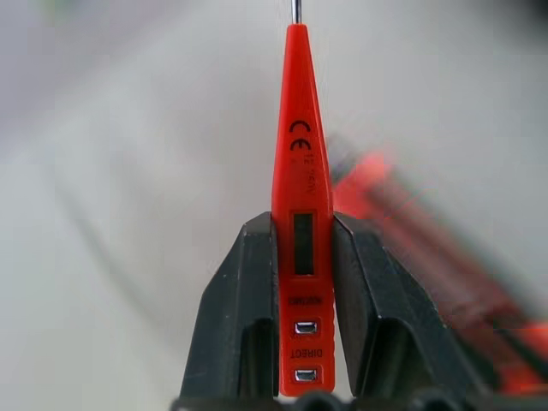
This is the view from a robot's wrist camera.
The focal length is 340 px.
distance from camera to the slim plastic orange tester screwdriver at 301,215	9 cm
pixel 355,235 camera range	8 cm
pixel 312,268 to pixel 509,312 straight line	9 cm
pixel 509,312 minus pixel 312,268 depth	4 cm
depth at pixel 303,322	9 cm
depth to pixel 249,237	8 cm
